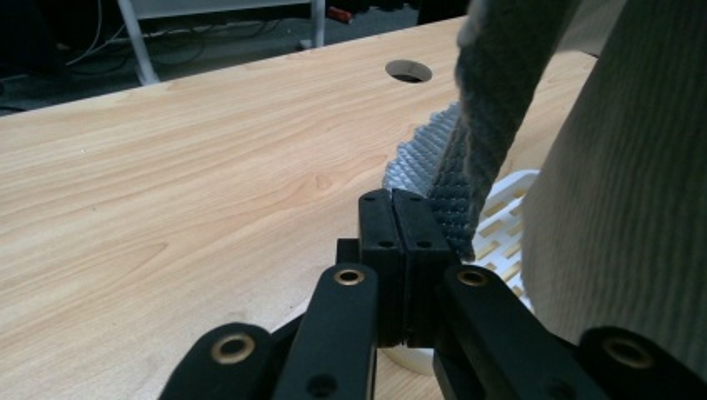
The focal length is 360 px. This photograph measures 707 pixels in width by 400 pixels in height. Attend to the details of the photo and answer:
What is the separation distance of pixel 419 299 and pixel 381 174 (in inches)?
7.50

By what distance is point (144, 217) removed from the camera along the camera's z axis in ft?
0.716

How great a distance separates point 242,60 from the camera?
5.298 feet

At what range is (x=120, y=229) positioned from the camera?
0.693 ft

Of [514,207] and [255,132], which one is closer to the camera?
[514,207]

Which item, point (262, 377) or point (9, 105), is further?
point (9, 105)

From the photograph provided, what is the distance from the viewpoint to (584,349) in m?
0.055

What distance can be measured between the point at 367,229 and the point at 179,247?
0.525ft

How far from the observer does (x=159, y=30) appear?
1656 mm

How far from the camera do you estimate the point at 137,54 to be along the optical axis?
128.3cm

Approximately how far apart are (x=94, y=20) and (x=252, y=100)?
5.195ft

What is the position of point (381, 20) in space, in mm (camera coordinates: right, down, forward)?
(160, -1066, 2138)

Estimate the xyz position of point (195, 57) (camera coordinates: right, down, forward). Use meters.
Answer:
(-0.697, -0.632, 1.589)

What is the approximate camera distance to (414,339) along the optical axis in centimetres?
8.4

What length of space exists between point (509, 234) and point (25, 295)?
0.865ft

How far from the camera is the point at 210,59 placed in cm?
159.7

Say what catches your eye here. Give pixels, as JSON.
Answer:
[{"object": "cloth", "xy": [487, 107]}]

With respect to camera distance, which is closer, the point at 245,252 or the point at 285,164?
the point at 245,252
